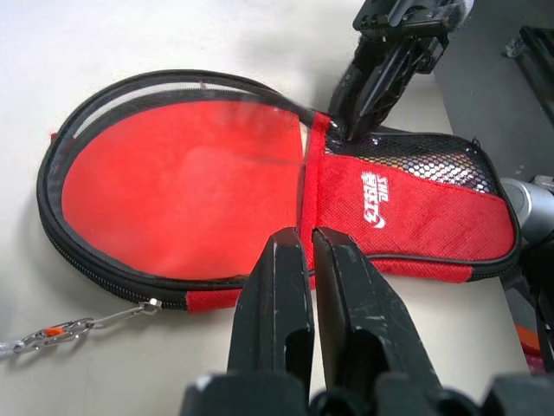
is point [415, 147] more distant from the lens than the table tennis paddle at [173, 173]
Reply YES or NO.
YES.

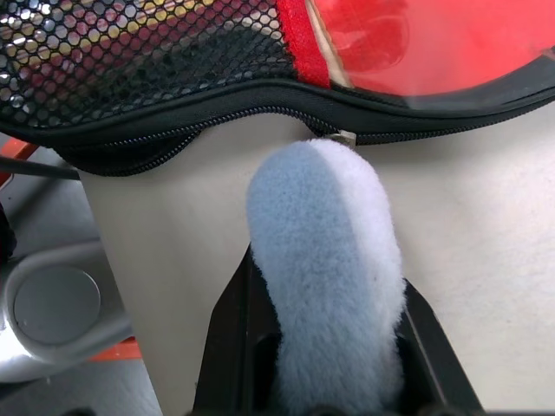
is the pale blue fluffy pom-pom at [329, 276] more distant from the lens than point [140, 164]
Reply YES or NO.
NO.

